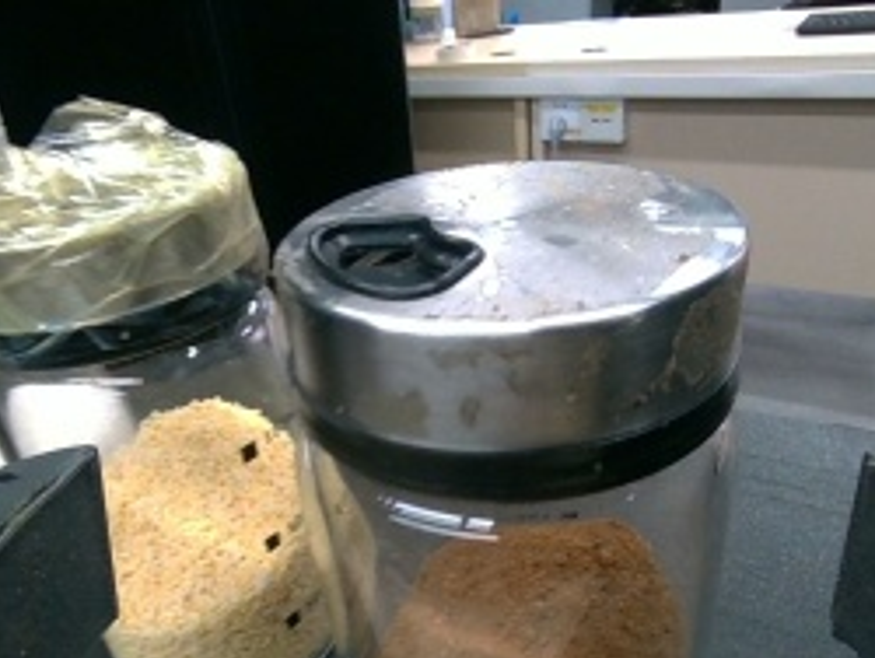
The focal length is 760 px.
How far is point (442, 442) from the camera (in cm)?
7.6
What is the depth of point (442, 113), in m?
1.67
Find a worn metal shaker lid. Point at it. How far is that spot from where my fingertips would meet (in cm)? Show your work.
Where the fingertips would meet: at (457, 464), depth ≈ 11.2 cm
Worn metal shaker lid: at (509, 295), depth ≈ 7.4 cm
Forward = object depth - fingertip depth = 7.4 - 11.2 = -3.8 cm
Right of the fingertips ≈ 0.2 cm
Down from the fingertips ≈ -1.9 cm
Distance = √(forward² + right² + down²) = √((-3.8)² + 0.2² + (-1.9)²) = 4.3 cm
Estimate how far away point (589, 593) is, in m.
0.09
